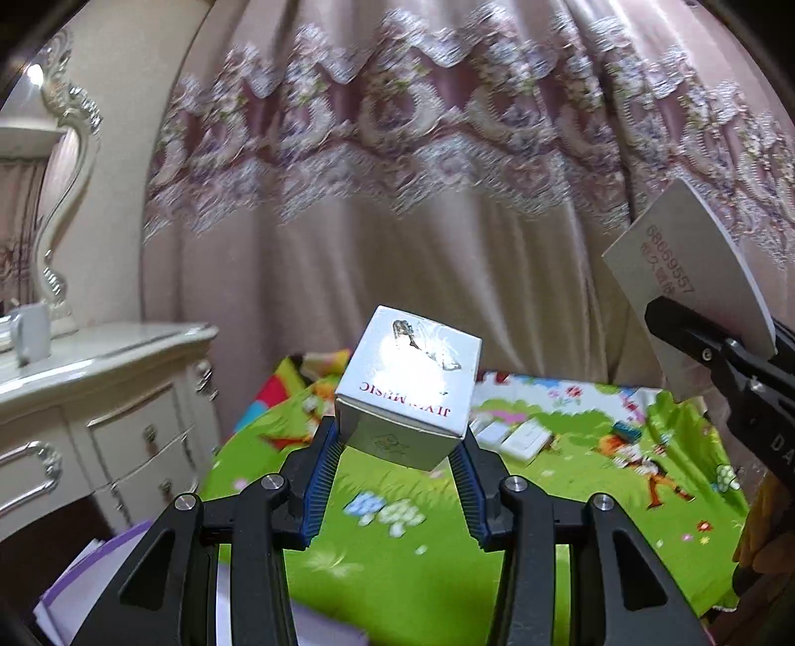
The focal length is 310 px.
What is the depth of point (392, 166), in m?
0.608
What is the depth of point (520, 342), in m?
0.708
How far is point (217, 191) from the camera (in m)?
0.610
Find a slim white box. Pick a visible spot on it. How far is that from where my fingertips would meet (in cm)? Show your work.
Where the fingertips would meet: pixel (391, 423), depth ≈ 13.1 cm
Slim white box: pixel (407, 384), depth ≈ 9.4 cm
Forward = object depth - fingertip depth = 9.4 - 13.1 = -3.7 cm
Right of the fingertips ≈ 0.5 cm
Down from the fingertips ≈ -2.2 cm
Total distance = √(forward² + right² + down²) = √((-3.7)² + 0.5² + (-2.2)²) = 4.3 cm
